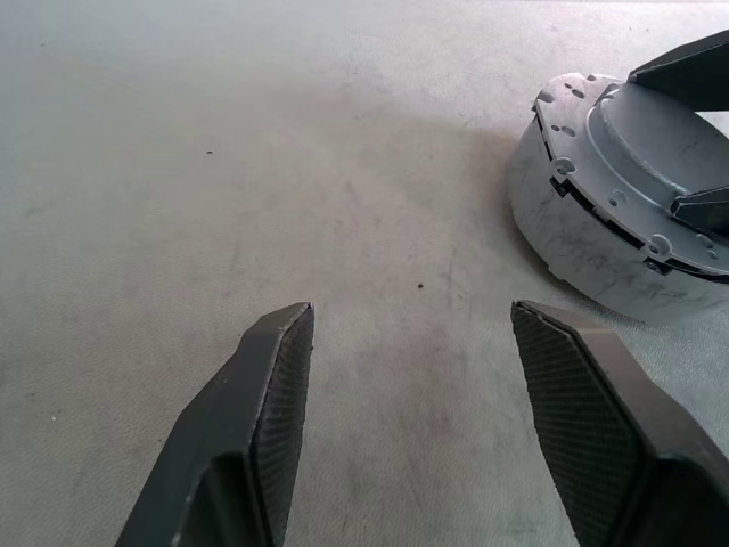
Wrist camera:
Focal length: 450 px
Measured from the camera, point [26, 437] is 0.090 m away.
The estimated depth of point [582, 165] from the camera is 0.131 m.
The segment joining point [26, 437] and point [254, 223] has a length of 0.073 m.
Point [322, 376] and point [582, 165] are 0.096 m apart.
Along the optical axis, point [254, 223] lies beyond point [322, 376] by 0.025 m.
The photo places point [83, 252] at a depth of 0.116 m.
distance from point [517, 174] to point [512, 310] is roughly 0.056 m
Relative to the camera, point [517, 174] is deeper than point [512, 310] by 0.033 m.
